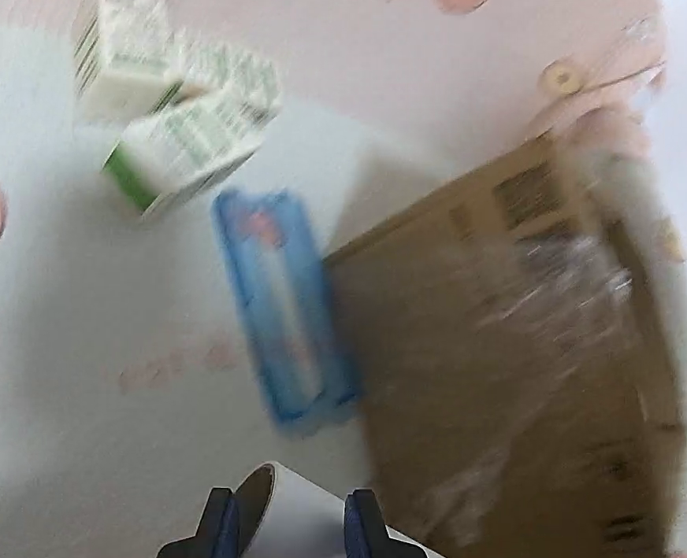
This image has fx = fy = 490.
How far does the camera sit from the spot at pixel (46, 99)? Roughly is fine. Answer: 28 cm
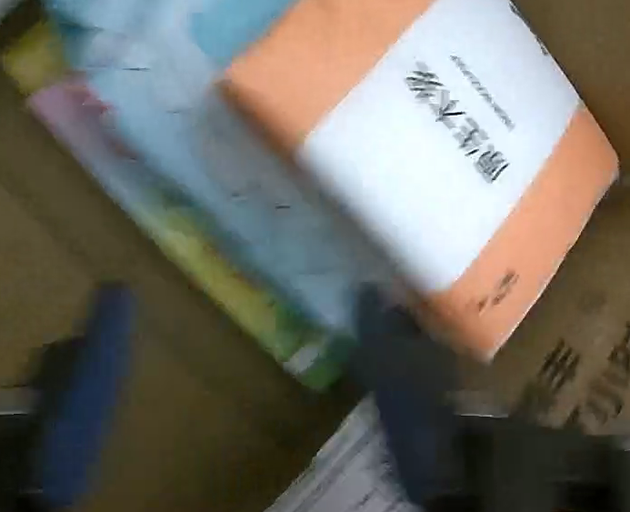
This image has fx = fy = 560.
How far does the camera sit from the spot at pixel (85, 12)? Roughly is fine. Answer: 14 cm
